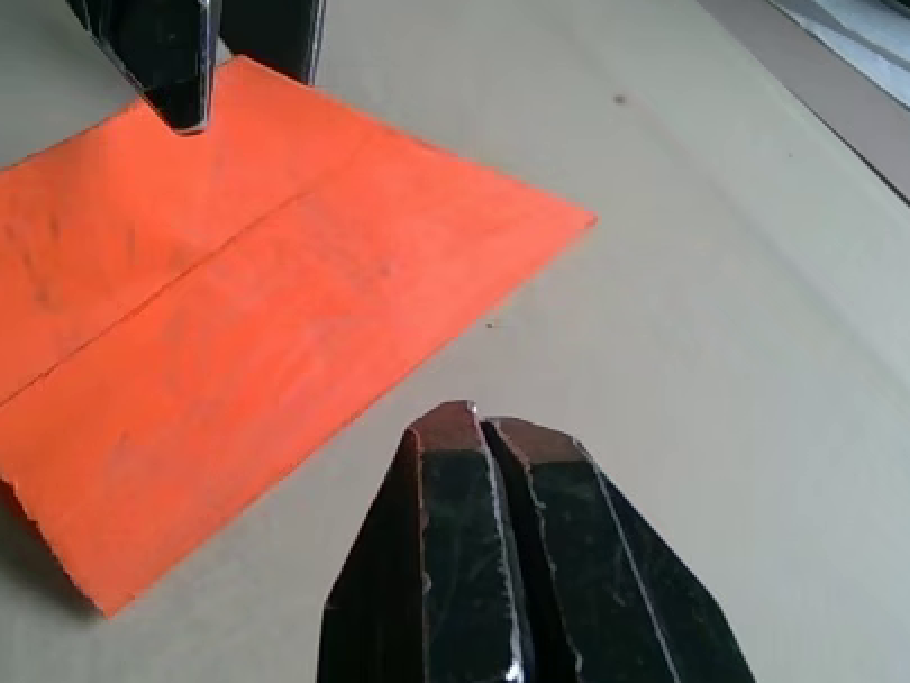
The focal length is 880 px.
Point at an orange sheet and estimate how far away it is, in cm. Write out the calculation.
Pixel: (156, 313)
Endpoints: (104, 124), (347, 421)
Apparent size = √((347 − 104)² + (421 − 124)²) = 384 px
Physical size ≈ 7.1 cm
Depth = focal length × physical size ÷ apparent size = 880 × 7.1 ÷ 384 = 16.3 cm
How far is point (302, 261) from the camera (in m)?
0.179
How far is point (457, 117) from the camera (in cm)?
22.6
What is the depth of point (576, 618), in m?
0.062
